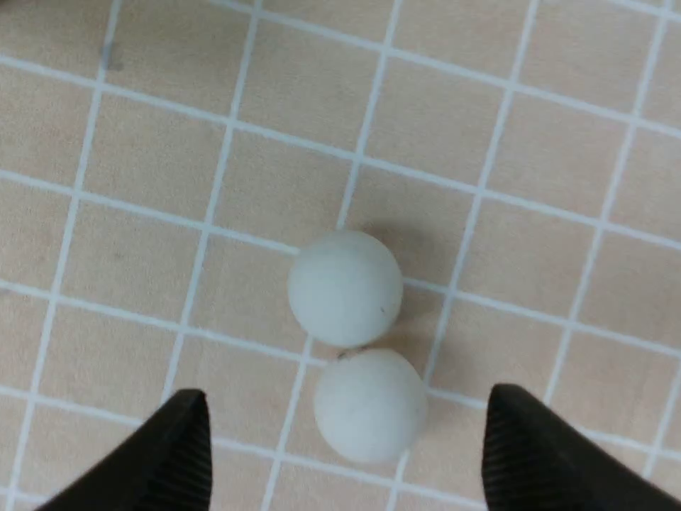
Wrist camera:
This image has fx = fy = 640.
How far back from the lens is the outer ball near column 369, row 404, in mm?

Around 207 mm.

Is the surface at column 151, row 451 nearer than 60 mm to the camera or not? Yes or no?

No.

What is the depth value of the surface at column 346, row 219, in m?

Around 0.237 m.

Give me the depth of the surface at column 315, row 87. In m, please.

Around 0.231 m.

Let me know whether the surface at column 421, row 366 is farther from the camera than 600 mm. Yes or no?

No.

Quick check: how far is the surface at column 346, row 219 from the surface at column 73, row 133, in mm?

Around 101 mm.

